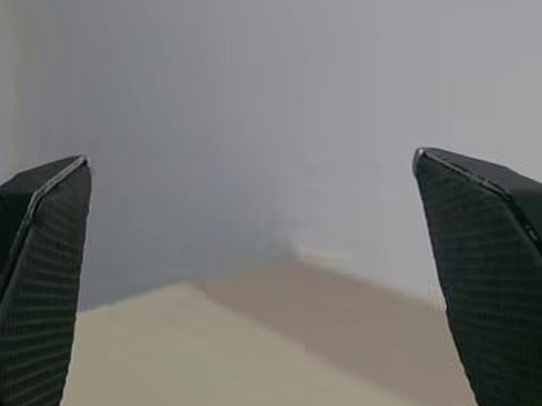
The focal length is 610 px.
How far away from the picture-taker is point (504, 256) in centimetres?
7.8

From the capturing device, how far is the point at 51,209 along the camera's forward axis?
7.5 centimetres

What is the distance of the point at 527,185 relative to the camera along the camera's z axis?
8.2cm

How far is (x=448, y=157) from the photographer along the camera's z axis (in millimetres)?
99

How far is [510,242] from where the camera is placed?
0.250ft
